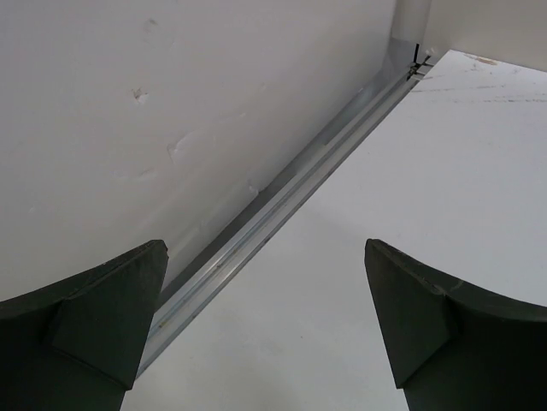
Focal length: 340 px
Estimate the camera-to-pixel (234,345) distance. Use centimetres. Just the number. 28.8
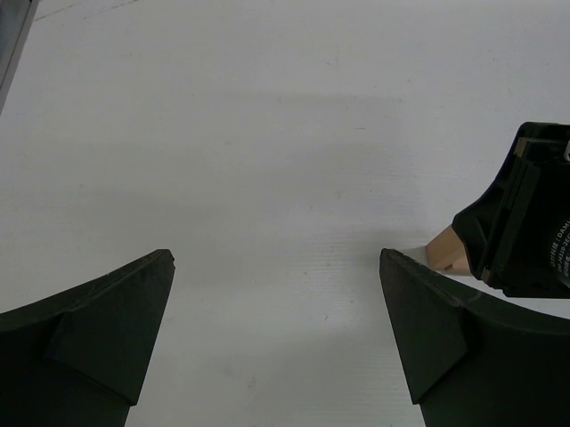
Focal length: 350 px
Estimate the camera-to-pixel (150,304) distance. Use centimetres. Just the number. 12.7
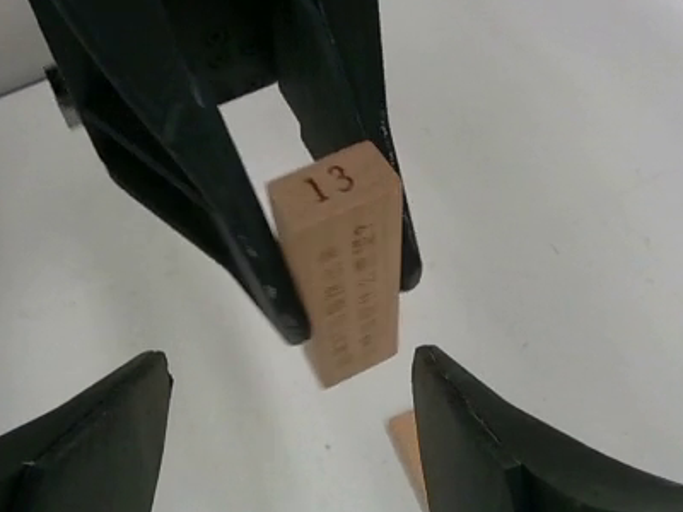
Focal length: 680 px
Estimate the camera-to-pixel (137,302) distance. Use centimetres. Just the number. 50.4
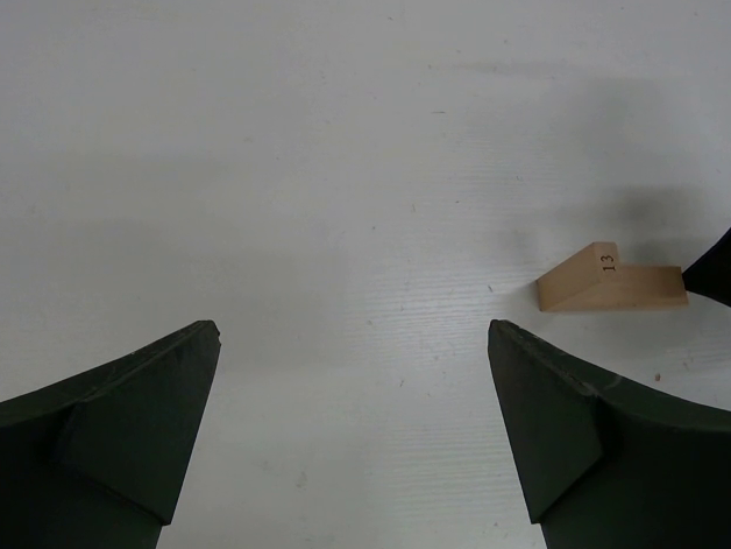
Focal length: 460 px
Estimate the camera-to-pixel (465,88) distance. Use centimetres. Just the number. 37.5
